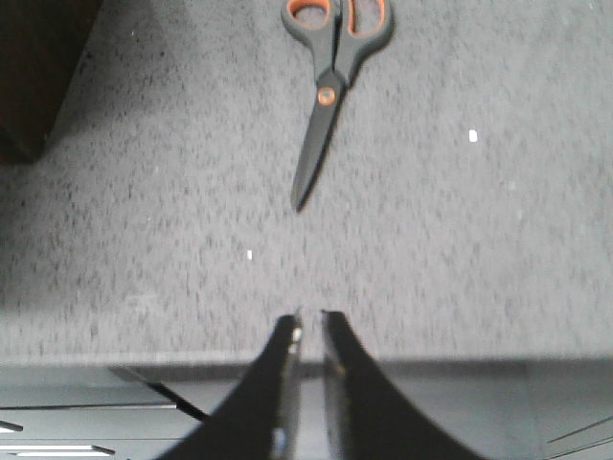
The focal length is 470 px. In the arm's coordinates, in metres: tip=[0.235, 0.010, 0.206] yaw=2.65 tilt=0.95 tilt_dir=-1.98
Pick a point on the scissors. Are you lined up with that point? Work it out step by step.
Scissors: at (330, 87)
Spot straight below the gripper: (341, 425)
Error right in the image ≈ 0.007 m (as if seen from straight overhead; perspective puts the point's pixel left of the landing spot)
Error up in the image ≈ 0.194 m
Image right, in the arm's axes = (cos(yaw), sin(yaw)) = (cos(2.65), sin(2.65)) = (-0.882, 0.472)
Image up, in the arm's axes = (-sin(yaw), cos(yaw)) = (-0.472, -0.882)
Move = error right × image right + error up × image up = 0.007 × (-0.882, 0.472) + 0.194 × (-0.472, -0.882) = (-0.098, -0.168) m
New position = tip + move = (0.235, 0.010) + (-0.098, -0.168) = (0.137, -0.158) m
Length of the move = √((-0.098)² + (-0.168)²) = 0.194 m
Lined up (within 0.02 m)? 0.194 ≥ 0.02, so no
